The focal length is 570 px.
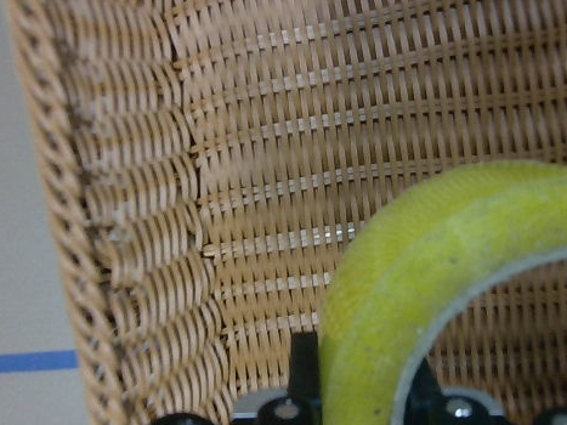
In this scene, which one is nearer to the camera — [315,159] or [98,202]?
[98,202]

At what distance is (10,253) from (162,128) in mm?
121

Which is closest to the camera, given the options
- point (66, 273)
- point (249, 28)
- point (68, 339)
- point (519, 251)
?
point (519, 251)

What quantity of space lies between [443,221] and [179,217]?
0.171 m

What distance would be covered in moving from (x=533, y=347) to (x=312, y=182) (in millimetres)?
125

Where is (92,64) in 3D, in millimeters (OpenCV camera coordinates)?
(-77, -60, 238)

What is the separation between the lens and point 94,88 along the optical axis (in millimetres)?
238

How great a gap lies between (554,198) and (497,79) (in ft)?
0.472

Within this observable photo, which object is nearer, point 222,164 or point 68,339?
point 222,164

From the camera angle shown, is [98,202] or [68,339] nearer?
[98,202]

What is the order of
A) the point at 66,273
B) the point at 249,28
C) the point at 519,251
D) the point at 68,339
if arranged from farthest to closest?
the point at 68,339 > the point at 249,28 > the point at 66,273 > the point at 519,251

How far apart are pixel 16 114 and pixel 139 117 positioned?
0.289 ft

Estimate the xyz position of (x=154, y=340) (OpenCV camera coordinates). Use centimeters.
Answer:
(-5.6, 5.6, 25.1)

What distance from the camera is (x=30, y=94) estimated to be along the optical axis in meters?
0.226

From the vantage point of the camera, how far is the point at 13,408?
1.080ft

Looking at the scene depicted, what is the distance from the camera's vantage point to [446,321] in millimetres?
117

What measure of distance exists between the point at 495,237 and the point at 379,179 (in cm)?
14.1

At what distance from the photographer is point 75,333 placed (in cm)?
23.5

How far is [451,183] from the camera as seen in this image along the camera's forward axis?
0.438 ft

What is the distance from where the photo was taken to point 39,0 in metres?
0.221

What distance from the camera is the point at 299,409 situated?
0.365ft

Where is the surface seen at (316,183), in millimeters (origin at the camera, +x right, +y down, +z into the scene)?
(15, -13, 259)

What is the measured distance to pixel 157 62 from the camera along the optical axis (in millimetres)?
263
